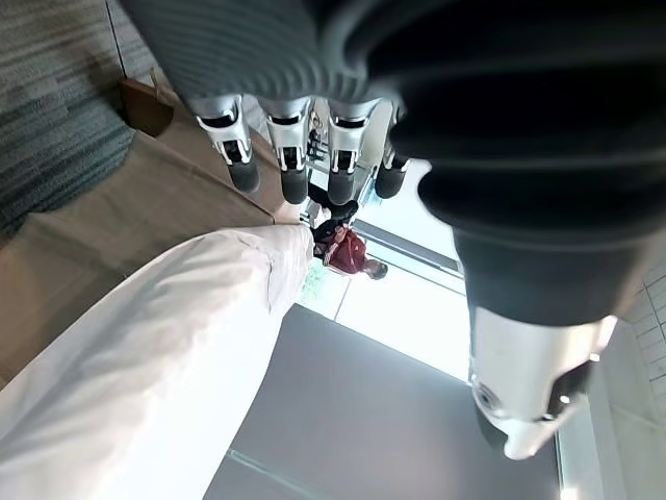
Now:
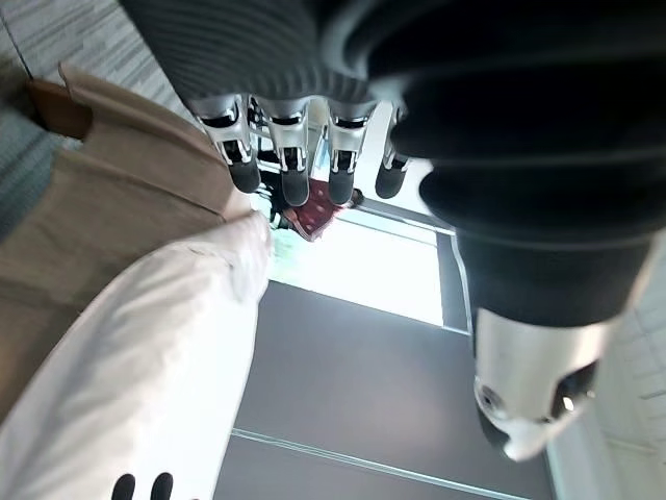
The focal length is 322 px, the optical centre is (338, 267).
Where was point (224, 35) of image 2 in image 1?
on the gripper
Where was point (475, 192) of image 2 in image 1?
on the gripper
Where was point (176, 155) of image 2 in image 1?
hidden
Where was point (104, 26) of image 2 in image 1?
hidden
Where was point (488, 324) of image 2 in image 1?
on the gripper
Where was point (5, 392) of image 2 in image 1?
[36, 339]
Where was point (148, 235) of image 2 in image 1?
[200, 222]
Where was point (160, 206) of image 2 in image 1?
[217, 198]
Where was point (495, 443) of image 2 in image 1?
on the gripper
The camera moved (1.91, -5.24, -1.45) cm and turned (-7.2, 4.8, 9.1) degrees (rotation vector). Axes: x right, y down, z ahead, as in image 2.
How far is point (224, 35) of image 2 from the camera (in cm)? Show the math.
Match in image 1: it moves with the camera, so can't triangulate
Depth ≈ 6.7 cm
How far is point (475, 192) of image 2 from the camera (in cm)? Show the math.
Match in image 1: it moves with the camera, so can't triangulate
Depth ≈ 6.0 cm
